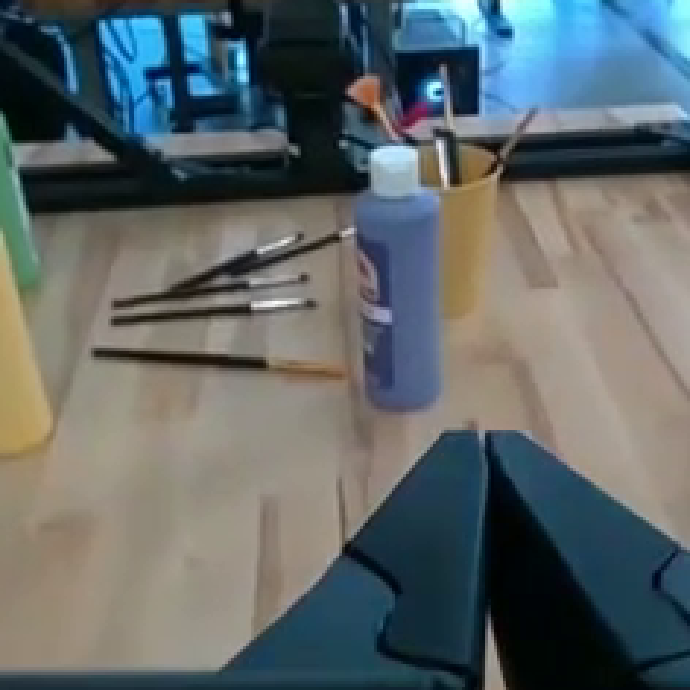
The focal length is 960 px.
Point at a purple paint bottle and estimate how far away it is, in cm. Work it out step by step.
Pixel: (399, 209)
Opposite edges: (359, 280), (438, 277)
Size in pixels = √((438 − 359)² + (280 − 277)²) = 79 px
Physical size ≈ 4.6 cm
Distance from the camera = focal length × physical size ÷ size in pixels = 960 × 4.6 ÷ 79 = 55.9 cm
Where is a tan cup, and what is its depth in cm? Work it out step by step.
Pixel: (469, 197)
Opposite edges: (460, 144), (460, 317)
Size in pixels = 317 − 144 = 173 px
Physical size ≈ 12.6 cm
Distance from the camera = focal length × physical size ÷ size in pixels = 960 × 12.6 ÷ 173 = 69.9 cm
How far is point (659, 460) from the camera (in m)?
0.552
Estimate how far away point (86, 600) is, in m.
0.472
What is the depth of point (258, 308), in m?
0.714
